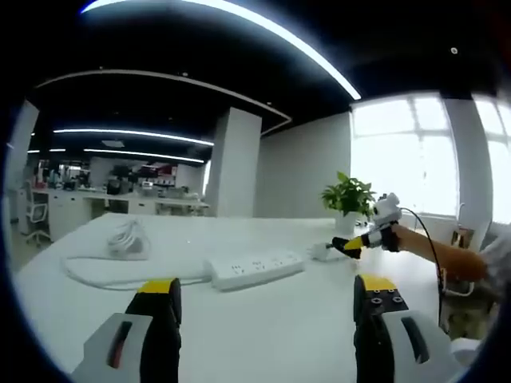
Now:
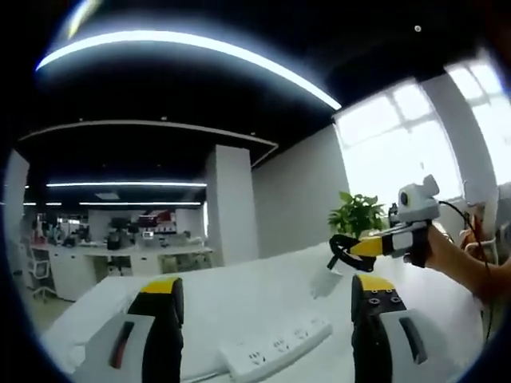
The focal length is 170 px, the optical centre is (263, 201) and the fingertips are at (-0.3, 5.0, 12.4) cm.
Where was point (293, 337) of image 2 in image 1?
[269, 262]
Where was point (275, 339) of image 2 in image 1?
[254, 260]
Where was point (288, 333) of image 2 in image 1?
[267, 260]
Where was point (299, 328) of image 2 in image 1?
[276, 258]
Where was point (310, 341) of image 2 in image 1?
[284, 269]
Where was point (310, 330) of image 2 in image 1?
[285, 262]
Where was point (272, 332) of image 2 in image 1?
[254, 256]
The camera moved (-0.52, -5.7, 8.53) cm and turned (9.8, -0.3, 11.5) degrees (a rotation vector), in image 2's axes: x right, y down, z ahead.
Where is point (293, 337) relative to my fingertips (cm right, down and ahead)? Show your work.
In image 1: (269, 262)
Lens distortion: too large to triangulate
Depth ≈ 21.0 cm
Right of the camera ≈ 5.0 cm
Down from the camera ≈ 22.6 cm
From the fingertips = (right, down, depth) − fingertips = (5.0, 22.6, 21.0) − (-0.3, 5.0, 12.4) = (5.3, 17.6, 8.6) cm
Would the fingertips close on that exact spot? no
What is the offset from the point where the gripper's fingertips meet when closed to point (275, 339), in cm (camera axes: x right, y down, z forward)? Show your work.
In image 1: (254, 260)
Lens distortion: too large to triangulate
Depth ≈ 20.9 cm
Right of the camera ≈ 1.9 cm
Down from the camera ≈ 22.6 cm
From the fingertips = (right, down, depth) − fingertips = (1.9, 22.6, 20.9) − (-0.3, 5.0, 12.4) = (2.2, 17.6, 8.5) cm
Would the fingertips close on that exact spot? no
